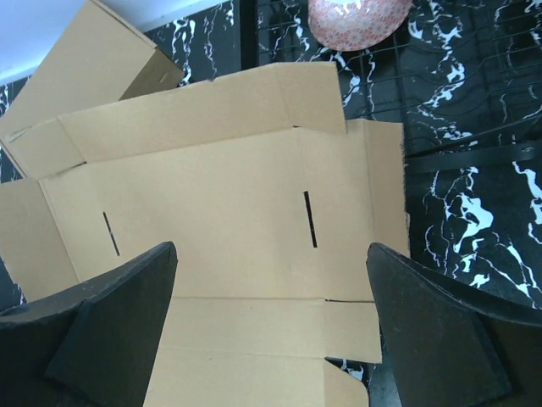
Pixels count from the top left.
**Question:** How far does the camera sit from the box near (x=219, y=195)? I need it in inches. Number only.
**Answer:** 13.6

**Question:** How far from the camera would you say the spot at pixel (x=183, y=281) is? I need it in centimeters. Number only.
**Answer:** 40.0

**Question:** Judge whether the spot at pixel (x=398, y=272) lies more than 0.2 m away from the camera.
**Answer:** no

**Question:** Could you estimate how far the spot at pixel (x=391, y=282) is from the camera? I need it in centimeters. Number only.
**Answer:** 11.9

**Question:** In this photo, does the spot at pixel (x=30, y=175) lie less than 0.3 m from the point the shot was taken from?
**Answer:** no

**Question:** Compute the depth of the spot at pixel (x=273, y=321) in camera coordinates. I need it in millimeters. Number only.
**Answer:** 364

